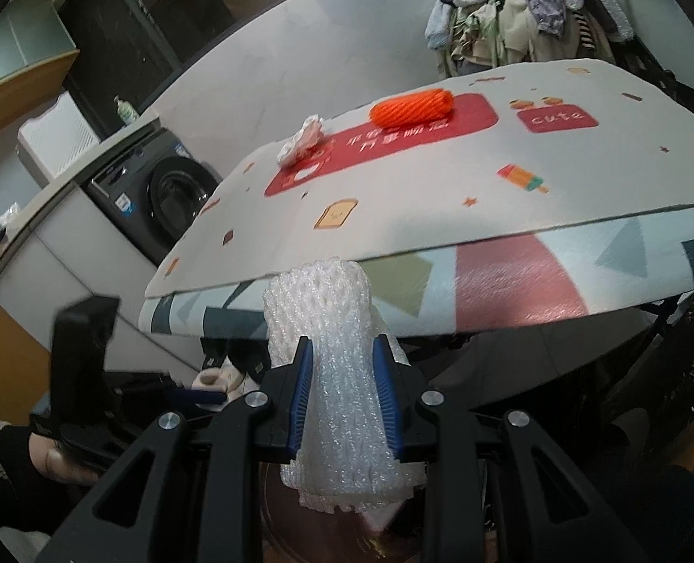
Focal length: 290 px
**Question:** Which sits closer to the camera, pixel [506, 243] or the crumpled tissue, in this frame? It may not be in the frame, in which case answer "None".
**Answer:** Pixel [506, 243] sits closer.

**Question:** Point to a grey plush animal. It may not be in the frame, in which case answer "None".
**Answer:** None

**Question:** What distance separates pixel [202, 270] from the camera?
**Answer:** Maybe 0.384 m.

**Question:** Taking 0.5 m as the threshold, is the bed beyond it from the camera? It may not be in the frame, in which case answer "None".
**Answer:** None

